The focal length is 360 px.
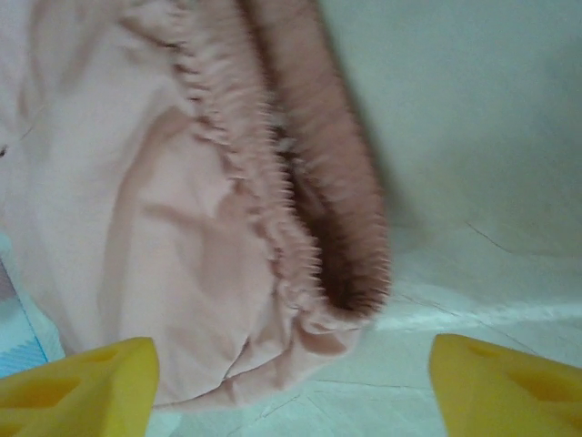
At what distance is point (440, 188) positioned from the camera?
4.97 inches

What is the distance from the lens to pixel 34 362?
2.153ft

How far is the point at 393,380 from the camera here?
0.539ft

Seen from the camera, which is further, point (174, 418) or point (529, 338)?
point (174, 418)

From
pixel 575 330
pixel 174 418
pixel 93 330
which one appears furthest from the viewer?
pixel 93 330

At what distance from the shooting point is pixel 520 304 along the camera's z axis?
0.397ft

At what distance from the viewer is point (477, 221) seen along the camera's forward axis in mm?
122

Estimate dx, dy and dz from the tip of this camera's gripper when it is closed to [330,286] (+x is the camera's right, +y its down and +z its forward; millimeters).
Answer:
(17, -7, 58)

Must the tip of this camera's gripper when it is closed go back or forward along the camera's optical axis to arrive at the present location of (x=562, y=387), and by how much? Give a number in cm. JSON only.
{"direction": "back", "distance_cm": 2.5}

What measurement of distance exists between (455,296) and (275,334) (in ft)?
0.30

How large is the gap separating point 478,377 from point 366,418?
132 millimetres

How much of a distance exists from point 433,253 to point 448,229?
11 millimetres

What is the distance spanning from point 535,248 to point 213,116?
0.13 m

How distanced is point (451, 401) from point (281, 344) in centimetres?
11.3

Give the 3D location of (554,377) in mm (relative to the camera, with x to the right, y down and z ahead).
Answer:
(52, 31, 69)

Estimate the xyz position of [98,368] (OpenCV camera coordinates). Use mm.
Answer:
(-39, 31, 73)

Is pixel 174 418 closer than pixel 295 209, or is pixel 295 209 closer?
pixel 295 209

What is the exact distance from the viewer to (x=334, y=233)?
147 millimetres

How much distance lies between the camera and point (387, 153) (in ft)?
0.44

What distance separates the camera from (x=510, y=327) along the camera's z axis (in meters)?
0.12

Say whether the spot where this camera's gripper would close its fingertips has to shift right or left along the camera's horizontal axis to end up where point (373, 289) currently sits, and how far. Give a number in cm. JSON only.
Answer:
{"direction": "right", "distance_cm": 3.1}

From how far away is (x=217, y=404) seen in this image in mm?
258

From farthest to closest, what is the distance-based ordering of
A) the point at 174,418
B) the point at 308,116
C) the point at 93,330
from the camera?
the point at 93,330 > the point at 174,418 > the point at 308,116

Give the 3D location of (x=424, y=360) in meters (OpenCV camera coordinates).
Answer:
(0.058, 0.060, 0.151)

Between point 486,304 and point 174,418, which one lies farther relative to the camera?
point 174,418

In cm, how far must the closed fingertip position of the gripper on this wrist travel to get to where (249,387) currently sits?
15.3
